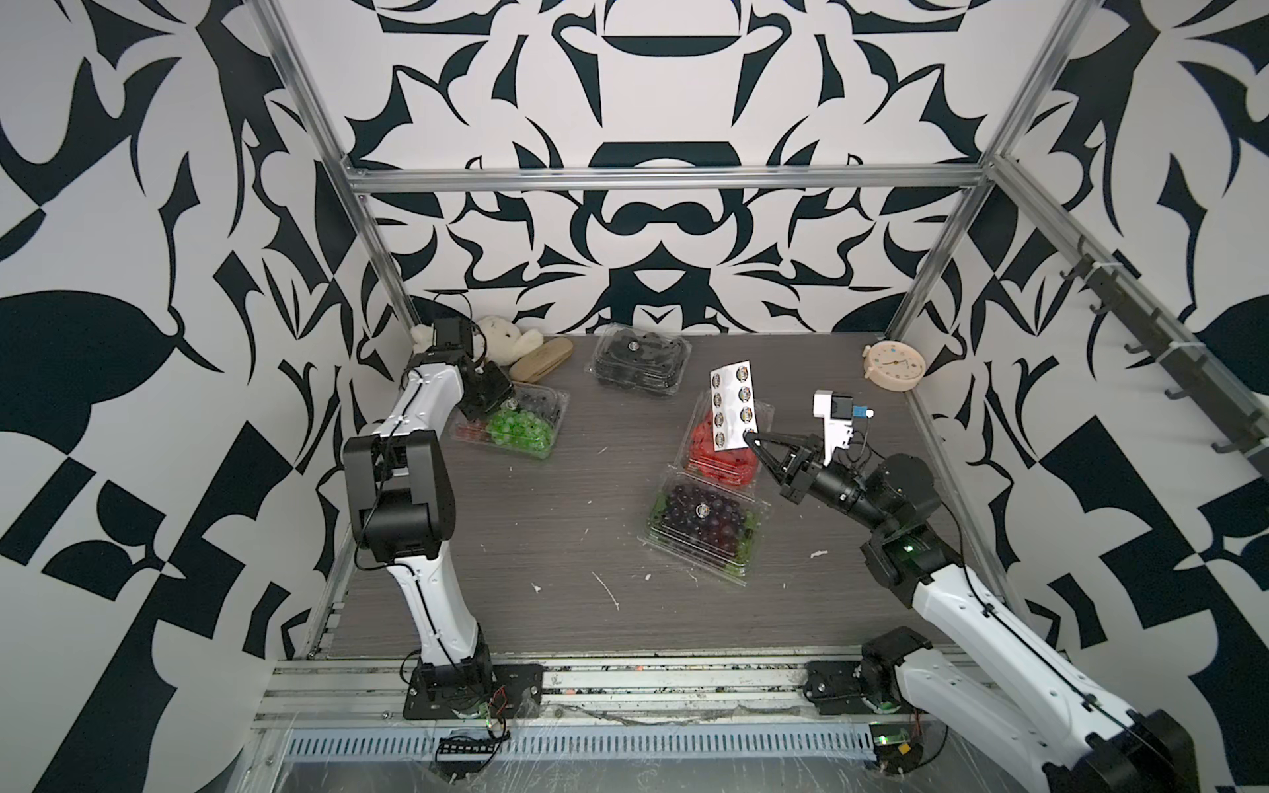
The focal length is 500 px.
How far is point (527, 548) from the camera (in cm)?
89.6
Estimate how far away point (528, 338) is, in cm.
114.0
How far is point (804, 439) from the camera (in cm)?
66.2
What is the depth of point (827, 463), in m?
0.63
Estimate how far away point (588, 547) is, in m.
0.90
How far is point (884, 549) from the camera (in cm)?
58.7
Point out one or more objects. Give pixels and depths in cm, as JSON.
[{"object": "purple grape clamshell box", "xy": [717, 529], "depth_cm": 84.2}, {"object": "empty stacked clamshell boxes", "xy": [627, 353], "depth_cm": 109.0}, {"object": "beige alarm clock", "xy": [889, 365], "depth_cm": 113.9}]
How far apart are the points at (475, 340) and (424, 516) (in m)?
0.63
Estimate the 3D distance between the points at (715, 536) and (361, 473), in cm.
55.4
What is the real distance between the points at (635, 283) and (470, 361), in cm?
50.6
